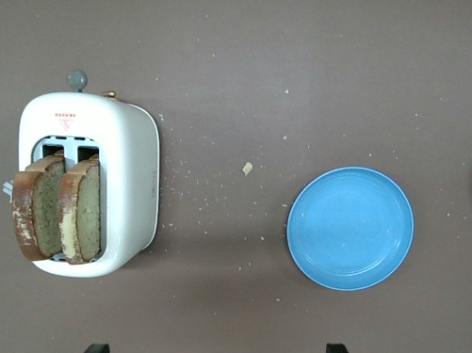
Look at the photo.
> To extend this photo's scene beyond the white toaster, continuing away from the gripper, should I add canvas on the right or left edge?
left
> Is there more horizontal room between the white toaster and the left edge of the photo than between it and the right edge?
no
